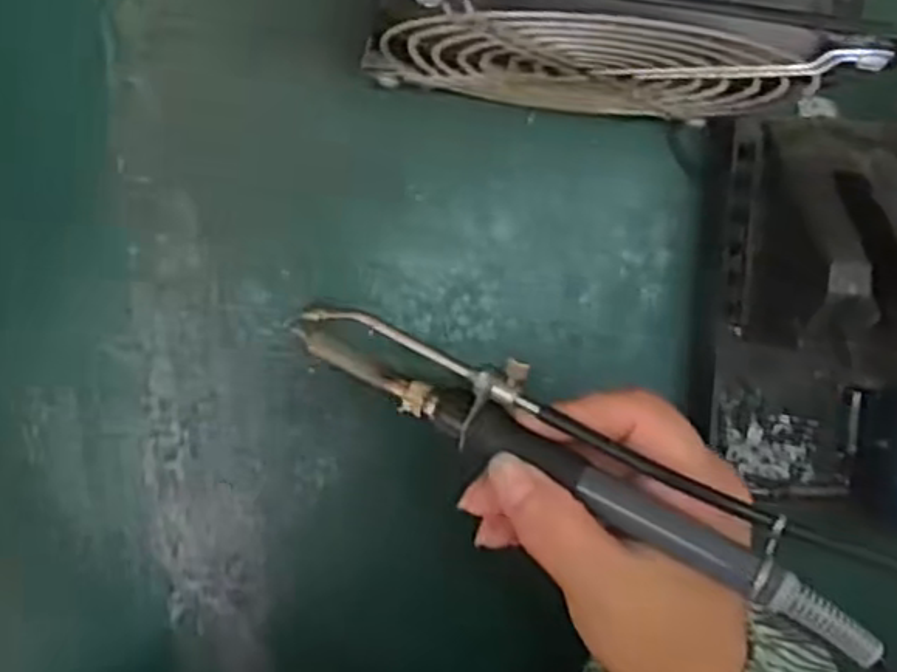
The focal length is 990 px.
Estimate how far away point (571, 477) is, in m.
0.30
